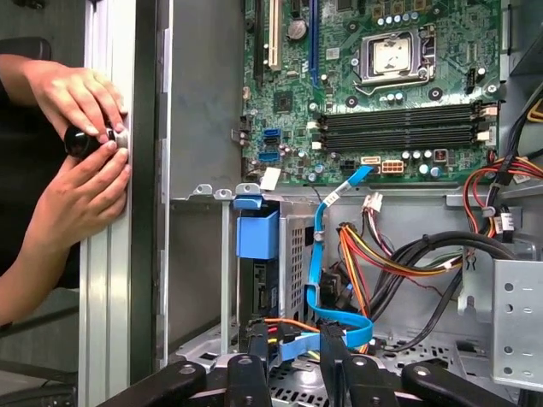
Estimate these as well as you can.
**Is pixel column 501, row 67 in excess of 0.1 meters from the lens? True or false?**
True.

